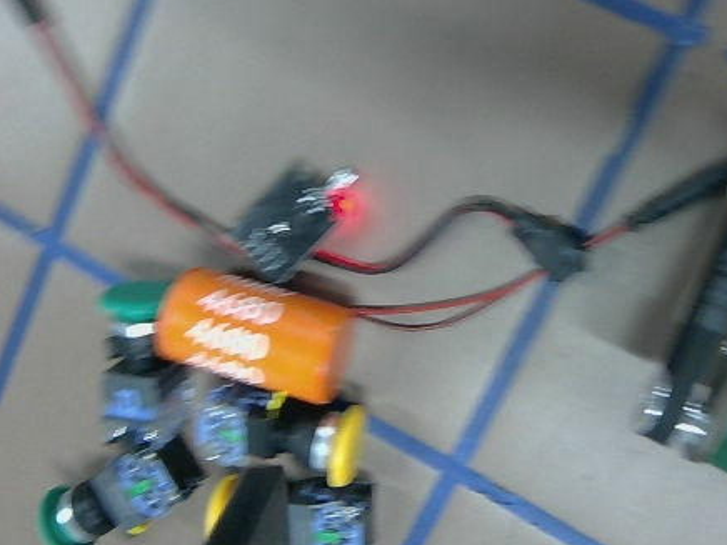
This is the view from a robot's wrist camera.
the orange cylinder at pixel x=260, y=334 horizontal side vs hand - Left
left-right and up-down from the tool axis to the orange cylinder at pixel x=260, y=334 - Left by 10.1 cm and down by 2.1 cm
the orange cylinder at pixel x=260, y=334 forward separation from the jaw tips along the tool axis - 18.6 cm
